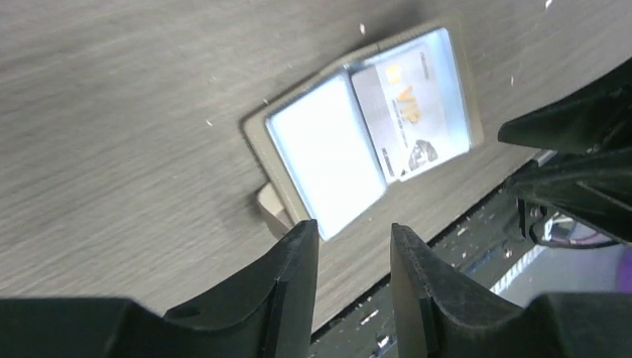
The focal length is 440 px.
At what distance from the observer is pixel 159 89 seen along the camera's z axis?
0.22 m

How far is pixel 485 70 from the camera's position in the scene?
1.164ft

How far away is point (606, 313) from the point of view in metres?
0.03

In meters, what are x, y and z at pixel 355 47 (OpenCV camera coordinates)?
(0.026, -0.083, 0.274)

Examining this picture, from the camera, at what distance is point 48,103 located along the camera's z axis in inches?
7.61

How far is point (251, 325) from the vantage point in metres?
0.06

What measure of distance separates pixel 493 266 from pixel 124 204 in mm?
367

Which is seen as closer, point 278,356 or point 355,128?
point 278,356

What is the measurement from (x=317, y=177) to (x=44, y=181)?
139mm

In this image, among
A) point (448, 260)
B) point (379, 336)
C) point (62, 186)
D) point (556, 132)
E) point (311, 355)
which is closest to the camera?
point (62, 186)

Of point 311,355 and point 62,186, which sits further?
point 311,355

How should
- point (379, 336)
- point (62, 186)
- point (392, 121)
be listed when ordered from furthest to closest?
point (379, 336) > point (392, 121) > point (62, 186)

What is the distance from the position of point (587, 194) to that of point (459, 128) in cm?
10.0

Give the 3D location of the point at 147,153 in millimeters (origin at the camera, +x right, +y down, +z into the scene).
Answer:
(-81, -12, 221)

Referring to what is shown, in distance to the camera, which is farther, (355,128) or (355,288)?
(355,288)

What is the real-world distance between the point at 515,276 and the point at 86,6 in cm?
47.8

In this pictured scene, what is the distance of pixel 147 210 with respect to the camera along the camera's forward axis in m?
0.23

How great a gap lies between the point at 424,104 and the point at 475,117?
0.146 feet

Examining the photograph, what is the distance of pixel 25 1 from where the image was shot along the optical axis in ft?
0.59

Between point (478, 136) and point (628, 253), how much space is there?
0.61m

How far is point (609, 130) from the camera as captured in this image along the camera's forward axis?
9.52 inches

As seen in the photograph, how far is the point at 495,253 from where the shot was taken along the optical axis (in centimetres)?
44.1

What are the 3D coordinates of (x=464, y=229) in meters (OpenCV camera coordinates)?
(0.141, 0.048, 0.400)
